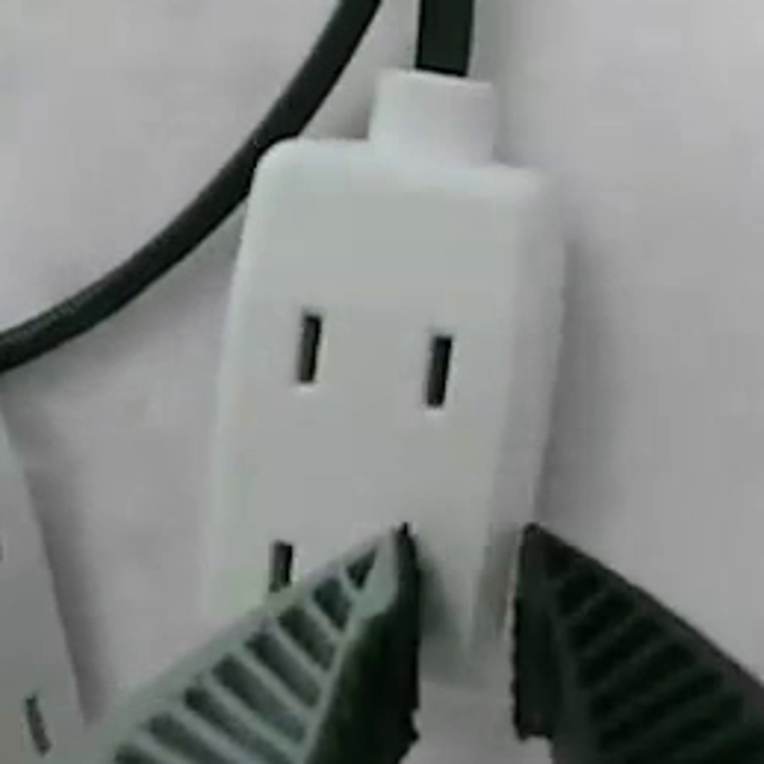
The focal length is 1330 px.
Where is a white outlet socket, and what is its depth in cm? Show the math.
Pixel: (382, 320)
Edge pixels: (223, 342), (552, 393)
Apparent size = √((552 − 223)² + (393 − 342)²) = 333 px
Actual size ≈ 3.1 cm
Distance from the camera = focal length × actual size ÷ apparent size = 1330 × 3.1 ÷ 333 = 12.4 cm
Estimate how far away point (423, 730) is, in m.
0.144
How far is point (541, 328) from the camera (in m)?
0.121
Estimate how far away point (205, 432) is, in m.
0.144
